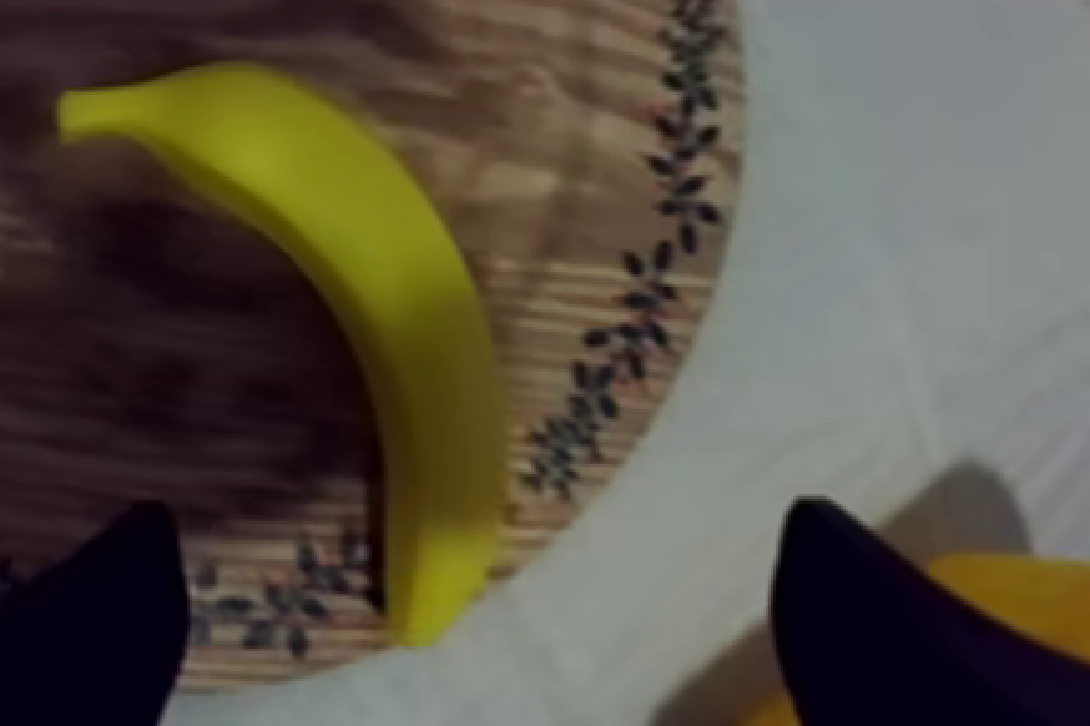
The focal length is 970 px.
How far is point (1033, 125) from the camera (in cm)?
35.7
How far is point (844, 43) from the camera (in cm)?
30.3
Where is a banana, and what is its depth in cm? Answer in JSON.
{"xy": [250, 135], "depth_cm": 19.1}
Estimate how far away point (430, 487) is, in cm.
20.9
